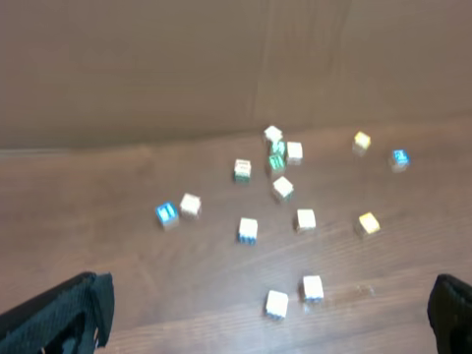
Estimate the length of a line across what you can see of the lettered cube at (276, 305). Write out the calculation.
Physical size ≈ 4.1 cm
Opposite edges: (274, 319), (278, 292)
Apparent size = sqrt((278 - 274)^2 + (319 - 292)^2) = 27 px
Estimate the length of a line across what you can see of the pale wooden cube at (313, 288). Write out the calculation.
Physical size ≈ 4.0 cm
Opposite edges: (313, 275), (313, 301)
Apparent size = 301 - 275 = 26 px
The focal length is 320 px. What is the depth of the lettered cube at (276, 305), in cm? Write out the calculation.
Distance = focal length * physical size / apparent size = 320 * 4.1 / 27 = 48.6 cm
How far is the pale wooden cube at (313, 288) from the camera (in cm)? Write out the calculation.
Distance = focal length * physical size / apparent size = 320 * 4.0 / 26 = 49.2 cm
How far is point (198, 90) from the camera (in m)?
0.622
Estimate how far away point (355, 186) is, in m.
0.693
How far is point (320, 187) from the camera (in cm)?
68.1
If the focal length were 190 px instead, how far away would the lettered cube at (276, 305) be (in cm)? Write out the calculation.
Distance = focal length * physical size / apparent size = 190 * 4.1 / 27 = 28.9 cm
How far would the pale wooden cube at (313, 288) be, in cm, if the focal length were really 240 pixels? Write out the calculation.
Distance = focal length * physical size / apparent size = 240 * 4.0 / 26 = 36.9 cm
